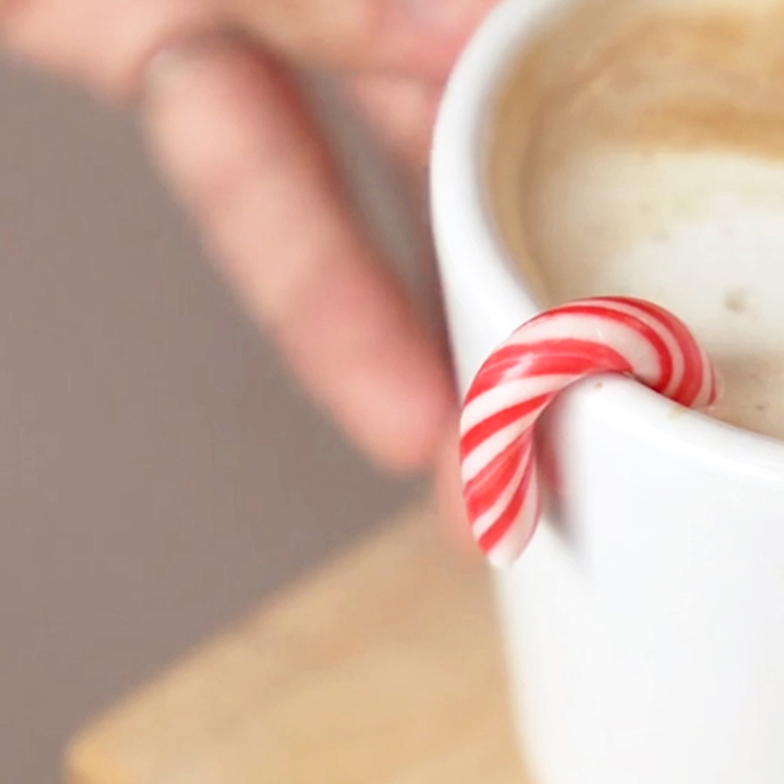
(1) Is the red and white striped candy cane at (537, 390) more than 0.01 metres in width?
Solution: yes
